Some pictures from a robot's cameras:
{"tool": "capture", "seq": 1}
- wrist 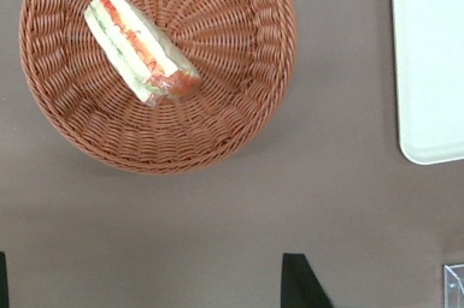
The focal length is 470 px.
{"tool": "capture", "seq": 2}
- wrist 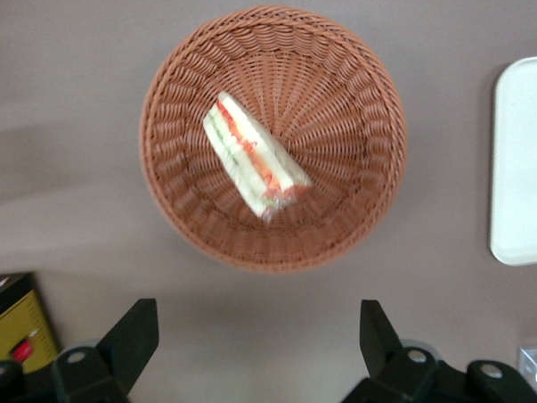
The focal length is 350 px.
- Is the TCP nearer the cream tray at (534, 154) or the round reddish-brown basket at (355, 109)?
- The round reddish-brown basket
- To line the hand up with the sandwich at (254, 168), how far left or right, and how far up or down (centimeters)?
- 1.9 cm to the left and 4.7 cm up
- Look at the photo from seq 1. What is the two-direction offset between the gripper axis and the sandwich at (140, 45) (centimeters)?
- 2.7 cm to the left and 6.7 cm up
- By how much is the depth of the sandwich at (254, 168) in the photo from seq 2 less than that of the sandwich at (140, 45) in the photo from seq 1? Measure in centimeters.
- 11.8 cm
